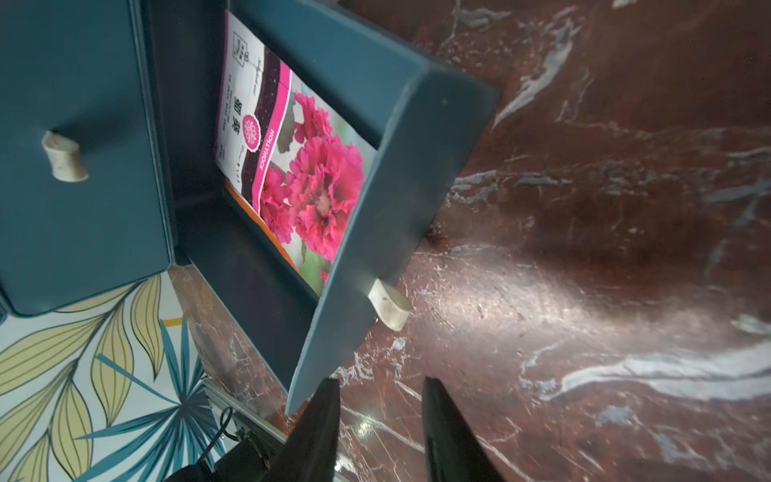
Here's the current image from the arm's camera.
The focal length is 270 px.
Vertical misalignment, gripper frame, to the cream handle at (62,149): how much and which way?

Moving 6.8 cm up aligns it.

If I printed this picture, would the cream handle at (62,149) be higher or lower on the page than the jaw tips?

In the picture, the cream handle at (62,149) appears higher than the jaw tips.

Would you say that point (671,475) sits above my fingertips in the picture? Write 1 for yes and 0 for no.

0.

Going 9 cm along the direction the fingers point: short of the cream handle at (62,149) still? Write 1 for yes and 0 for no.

0

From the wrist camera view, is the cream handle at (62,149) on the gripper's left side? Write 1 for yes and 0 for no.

1

